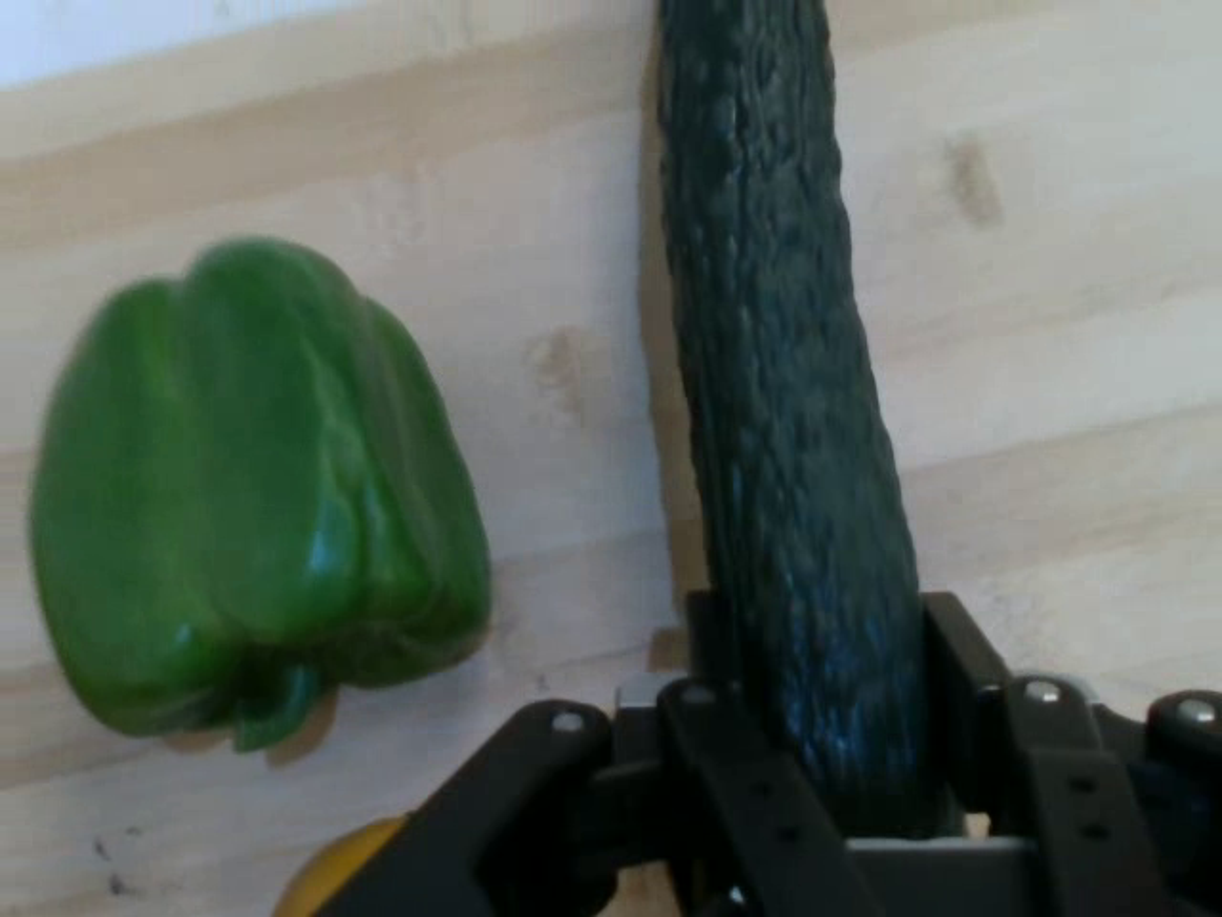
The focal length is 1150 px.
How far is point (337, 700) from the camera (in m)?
0.25
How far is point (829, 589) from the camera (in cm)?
15.9
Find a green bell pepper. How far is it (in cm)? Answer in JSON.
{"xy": [256, 530], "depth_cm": 18.9}
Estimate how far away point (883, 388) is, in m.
0.26
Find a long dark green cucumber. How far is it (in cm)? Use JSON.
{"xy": [812, 564], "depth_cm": 16.0}
